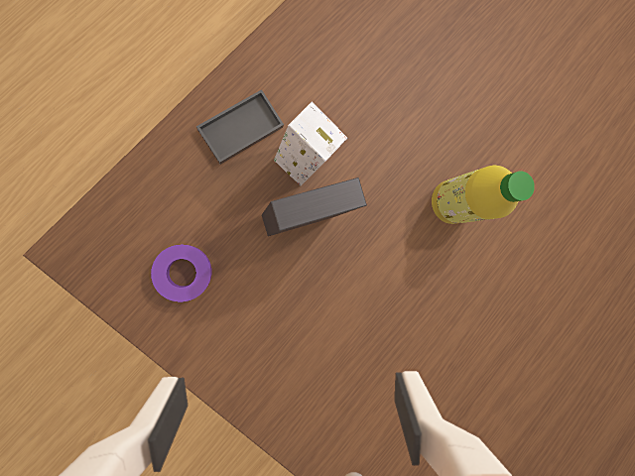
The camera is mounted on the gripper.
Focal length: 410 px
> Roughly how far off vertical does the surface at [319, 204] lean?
90°
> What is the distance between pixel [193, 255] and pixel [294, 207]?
16 cm
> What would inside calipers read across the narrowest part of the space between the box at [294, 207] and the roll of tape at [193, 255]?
7 cm
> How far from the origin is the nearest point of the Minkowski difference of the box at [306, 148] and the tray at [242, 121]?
2 cm
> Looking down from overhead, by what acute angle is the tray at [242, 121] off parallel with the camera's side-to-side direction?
33°
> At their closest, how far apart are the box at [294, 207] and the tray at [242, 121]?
8 cm
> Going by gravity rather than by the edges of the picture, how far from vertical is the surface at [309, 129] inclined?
90°
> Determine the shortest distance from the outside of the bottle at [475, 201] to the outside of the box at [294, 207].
14 cm
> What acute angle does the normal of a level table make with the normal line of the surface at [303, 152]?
90°
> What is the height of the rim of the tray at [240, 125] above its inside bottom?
1 cm
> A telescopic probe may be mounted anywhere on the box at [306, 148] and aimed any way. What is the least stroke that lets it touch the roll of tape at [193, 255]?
14 cm
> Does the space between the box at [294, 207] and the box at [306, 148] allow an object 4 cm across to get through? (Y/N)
N
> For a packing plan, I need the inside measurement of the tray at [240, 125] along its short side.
4 cm
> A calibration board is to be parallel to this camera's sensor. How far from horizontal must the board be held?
12°
